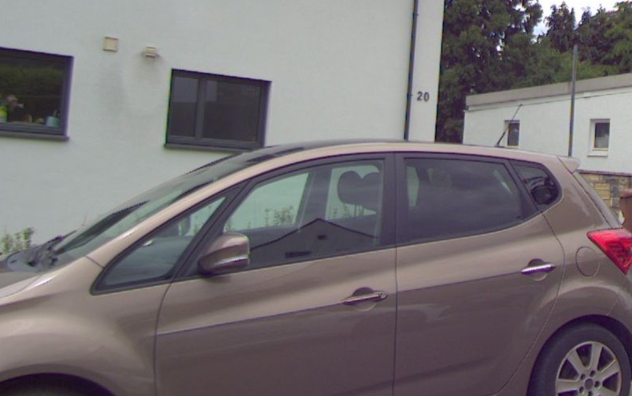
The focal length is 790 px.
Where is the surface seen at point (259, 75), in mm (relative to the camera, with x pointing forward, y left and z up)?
(13184, 876, 1910)

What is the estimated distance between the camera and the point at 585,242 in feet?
13.9

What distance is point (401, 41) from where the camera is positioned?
1403 centimetres

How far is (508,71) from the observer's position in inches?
1351

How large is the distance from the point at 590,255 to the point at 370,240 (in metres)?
1.31

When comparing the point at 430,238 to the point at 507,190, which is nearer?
the point at 430,238

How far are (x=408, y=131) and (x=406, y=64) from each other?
117cm

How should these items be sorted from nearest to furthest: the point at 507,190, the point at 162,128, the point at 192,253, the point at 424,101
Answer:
the point at 192,253
the point at 507,190
the point at 162,128
the point at 424,101

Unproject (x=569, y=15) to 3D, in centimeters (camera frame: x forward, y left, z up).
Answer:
(3862, -1288, 897)

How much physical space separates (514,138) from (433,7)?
5.69 m

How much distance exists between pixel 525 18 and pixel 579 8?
8.79 meters

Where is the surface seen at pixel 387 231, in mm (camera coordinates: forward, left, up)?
(3919, -356, -161)

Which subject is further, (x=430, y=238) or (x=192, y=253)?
(x=430, y=238)

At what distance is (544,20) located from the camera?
39595 mm

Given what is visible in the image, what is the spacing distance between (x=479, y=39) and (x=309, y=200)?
30697mm

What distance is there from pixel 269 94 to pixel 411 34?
284 cm

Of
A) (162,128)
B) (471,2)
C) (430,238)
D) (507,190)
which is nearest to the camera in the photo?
(430,238)

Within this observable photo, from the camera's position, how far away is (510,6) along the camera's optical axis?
35.3 m

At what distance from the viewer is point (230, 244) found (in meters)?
3.45

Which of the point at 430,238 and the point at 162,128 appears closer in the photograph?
the point at 430,238

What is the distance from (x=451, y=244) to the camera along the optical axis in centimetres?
395

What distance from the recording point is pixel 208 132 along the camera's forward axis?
1318 cm

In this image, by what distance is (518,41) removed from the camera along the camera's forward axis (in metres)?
34.2
